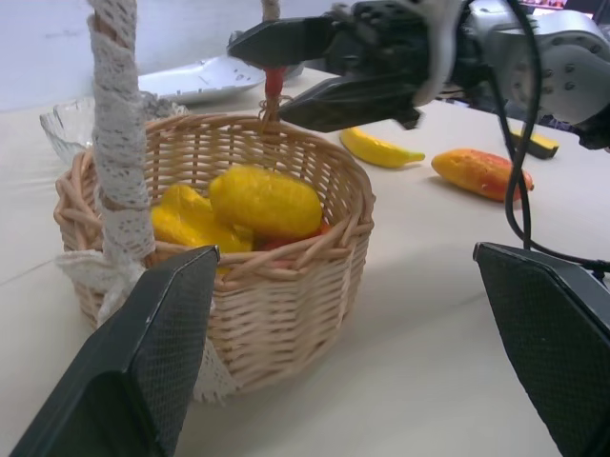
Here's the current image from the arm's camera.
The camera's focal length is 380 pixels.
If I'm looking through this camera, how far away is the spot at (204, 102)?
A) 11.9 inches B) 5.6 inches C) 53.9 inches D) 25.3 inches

D

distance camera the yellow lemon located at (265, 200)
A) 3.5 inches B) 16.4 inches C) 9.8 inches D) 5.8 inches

C

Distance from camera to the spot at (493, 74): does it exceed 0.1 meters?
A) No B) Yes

B

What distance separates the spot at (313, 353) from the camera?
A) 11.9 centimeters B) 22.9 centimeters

B

